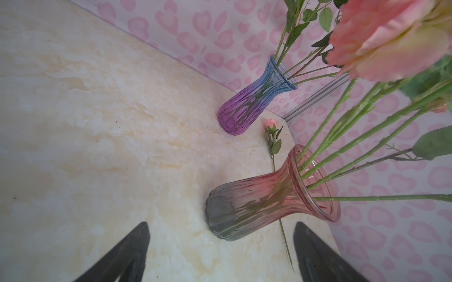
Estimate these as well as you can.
Moving forward 10in along where it's aimed, does the hand stay short of the vase at (245, 204)? Return a boolean.
Answer:
False
Compute the lateral displacement of the vase at (245, 204) from the center of the fingertips.
Answer:
Should be 1.8in to the right.
